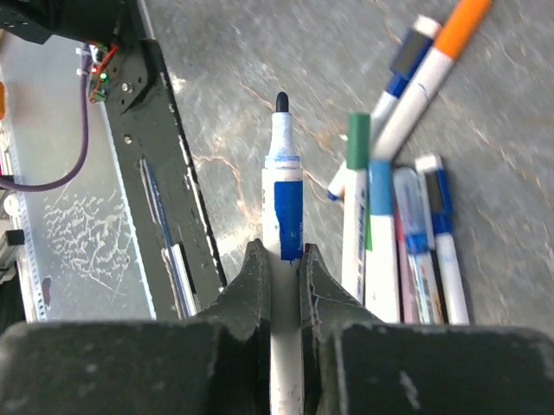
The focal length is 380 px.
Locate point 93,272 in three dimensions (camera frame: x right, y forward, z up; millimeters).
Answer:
(-235, 490, -84)

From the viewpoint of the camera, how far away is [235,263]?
1.008 ft

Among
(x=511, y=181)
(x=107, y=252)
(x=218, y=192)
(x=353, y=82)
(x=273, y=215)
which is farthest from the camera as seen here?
(x=107, y=252)

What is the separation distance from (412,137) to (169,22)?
0.27 metres

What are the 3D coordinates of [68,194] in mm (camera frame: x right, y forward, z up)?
(-290, 534, 19)

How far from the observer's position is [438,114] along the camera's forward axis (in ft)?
0.63

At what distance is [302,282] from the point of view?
0.338ft

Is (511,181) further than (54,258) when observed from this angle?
No

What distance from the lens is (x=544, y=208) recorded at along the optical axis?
0.16m

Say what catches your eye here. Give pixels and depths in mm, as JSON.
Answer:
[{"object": "blue-banded pen", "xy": [283, 190], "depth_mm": 125}]

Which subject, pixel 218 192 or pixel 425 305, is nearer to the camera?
pixel 425 305

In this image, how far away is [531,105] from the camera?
16.4 centimetres

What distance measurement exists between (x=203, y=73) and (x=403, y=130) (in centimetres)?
19.5

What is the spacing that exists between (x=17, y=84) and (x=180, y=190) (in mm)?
516

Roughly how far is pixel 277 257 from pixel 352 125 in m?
0.10

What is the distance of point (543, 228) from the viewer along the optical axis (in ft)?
0.54

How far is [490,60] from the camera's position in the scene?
0.17 meters

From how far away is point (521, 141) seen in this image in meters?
0.17
